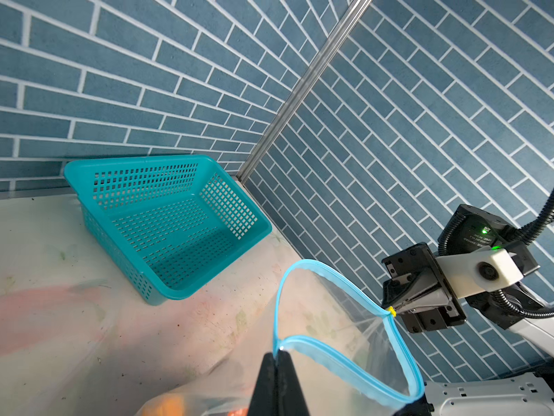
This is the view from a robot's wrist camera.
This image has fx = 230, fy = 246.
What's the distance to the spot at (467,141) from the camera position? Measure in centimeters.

63.2 cm.

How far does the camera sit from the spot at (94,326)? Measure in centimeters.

Estimated at 32.1 cm.

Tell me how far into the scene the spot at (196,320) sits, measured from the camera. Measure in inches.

16.6 in or so.

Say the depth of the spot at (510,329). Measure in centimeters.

30.9 cm, roughly.

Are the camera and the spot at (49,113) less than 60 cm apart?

yes

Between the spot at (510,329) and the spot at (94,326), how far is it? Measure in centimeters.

Roughly 58.6 cm.

